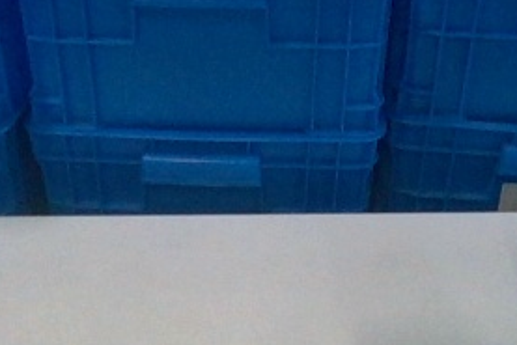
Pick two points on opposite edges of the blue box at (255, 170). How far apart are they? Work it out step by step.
Real size: about 28.9 cm
Edges: (43, 170), (372, 170)
Size in the image = 372 - 43 = 329 px
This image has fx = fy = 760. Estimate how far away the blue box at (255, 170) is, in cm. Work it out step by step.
Distance = focal length * real size / size in the image = 760 * 28.9 / 329 = 66.8 cm
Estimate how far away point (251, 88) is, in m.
0.62
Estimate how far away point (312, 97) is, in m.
0.62
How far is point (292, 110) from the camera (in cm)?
63.2
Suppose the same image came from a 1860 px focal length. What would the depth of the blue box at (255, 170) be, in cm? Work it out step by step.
Distance = focal length * real size / size in the image = 1860 * 28.9 / 329 = 163.4 cm
